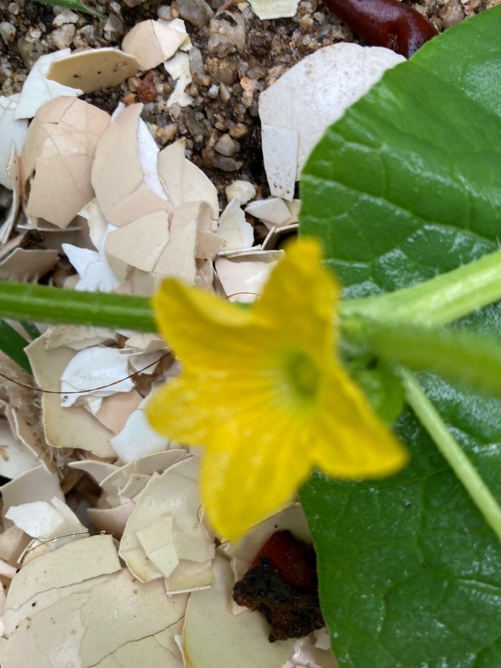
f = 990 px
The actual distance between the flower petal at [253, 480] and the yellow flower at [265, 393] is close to 14mm.
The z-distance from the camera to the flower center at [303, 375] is 146mm.
